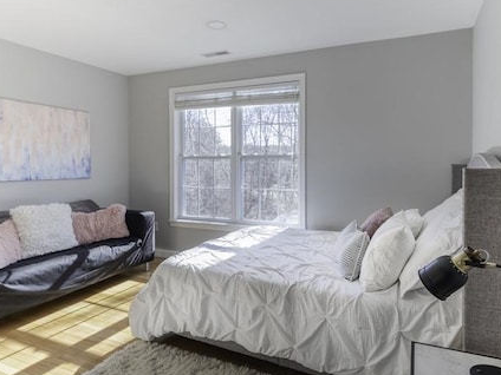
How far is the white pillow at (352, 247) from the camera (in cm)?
214.6
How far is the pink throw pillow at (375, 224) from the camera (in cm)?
271.1
